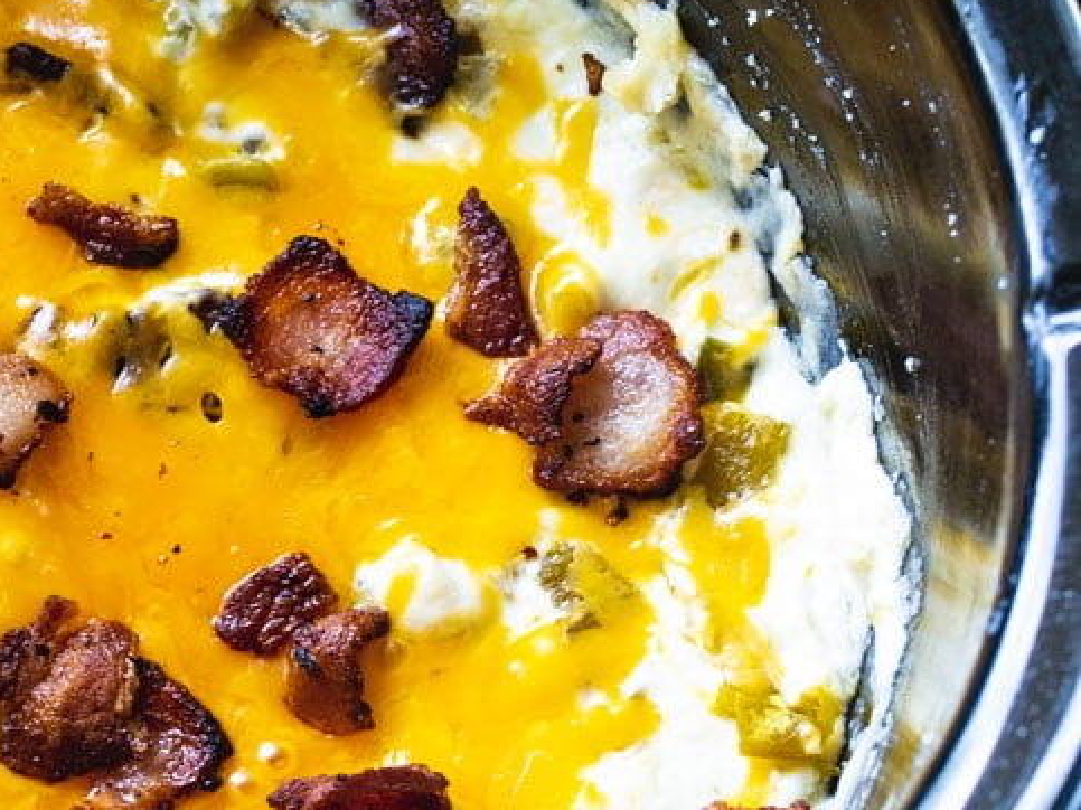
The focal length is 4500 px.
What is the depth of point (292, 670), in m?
0.46
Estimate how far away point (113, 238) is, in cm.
48.0
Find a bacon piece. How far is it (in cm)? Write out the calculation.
Pixel: (603, 408)
Edge pixels: (468, 410), (699, 406)
Size in pixels = sqrt((699 - 468)**2 + (410 - 406)**2) = 231 px
True size ~ 2.4 cm
Distance = focal length * true size / size in pixels = 4500 * 2.4 / 231 = 46.8 cm
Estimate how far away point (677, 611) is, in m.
0.47
